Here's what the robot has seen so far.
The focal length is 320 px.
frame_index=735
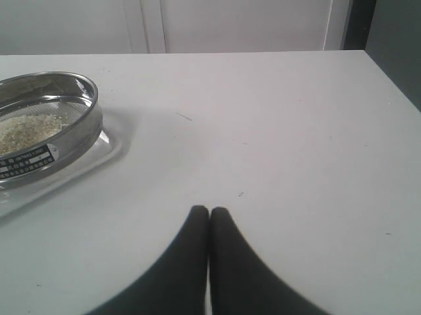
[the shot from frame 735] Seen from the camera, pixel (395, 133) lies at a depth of 432 mm.
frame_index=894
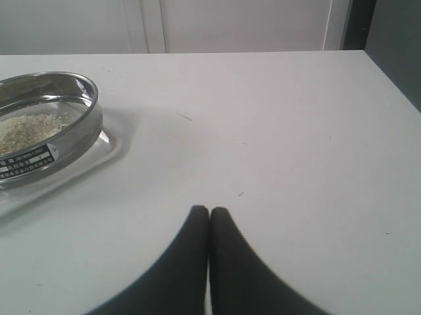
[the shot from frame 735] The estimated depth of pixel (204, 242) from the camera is 91 mm.
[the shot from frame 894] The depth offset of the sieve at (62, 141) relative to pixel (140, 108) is -138 mm.
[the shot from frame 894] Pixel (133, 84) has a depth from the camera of 600 mm.
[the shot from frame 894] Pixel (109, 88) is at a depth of 591 mm.
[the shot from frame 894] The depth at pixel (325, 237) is 309 mm.
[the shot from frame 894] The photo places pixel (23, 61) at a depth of 717 mm.
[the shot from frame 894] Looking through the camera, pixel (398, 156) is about 395 mm away.
